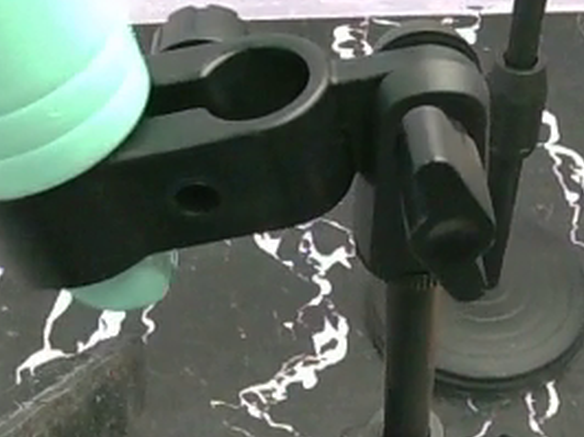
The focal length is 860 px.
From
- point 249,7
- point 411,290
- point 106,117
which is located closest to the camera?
point 106,117

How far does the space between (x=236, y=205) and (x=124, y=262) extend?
0.018 meters

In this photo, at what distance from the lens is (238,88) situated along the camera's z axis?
12.5 centimetres

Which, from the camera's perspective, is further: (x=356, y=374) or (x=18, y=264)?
(x=356, y=374)

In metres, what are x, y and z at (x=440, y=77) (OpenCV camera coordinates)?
(0.020, -0.019, 0.114)

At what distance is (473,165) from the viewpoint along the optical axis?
0.355 feet

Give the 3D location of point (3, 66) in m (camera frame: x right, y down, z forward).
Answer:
(-0.032, -0.017, 0.103)

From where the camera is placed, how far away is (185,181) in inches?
4.55

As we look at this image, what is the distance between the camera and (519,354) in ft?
1.247

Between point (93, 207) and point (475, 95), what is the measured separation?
0.052 meters

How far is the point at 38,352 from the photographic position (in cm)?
41.7

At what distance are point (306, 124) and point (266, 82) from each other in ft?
0.048

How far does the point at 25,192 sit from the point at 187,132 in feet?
0.070

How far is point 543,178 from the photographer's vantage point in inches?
18.68

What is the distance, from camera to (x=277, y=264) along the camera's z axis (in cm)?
44.4

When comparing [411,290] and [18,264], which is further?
[411,290]

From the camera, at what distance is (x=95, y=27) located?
10.9 cm

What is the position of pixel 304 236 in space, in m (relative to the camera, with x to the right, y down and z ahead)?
(0.007, 0.009, 0.456)

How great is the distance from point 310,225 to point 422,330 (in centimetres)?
30.1

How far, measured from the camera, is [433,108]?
0.367 ft

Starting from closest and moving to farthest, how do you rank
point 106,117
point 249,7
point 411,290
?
point 106,117
point 411,290
point 249,7

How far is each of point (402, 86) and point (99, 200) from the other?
0.042 meters

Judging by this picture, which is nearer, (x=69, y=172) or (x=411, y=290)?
(x=69, y=172)
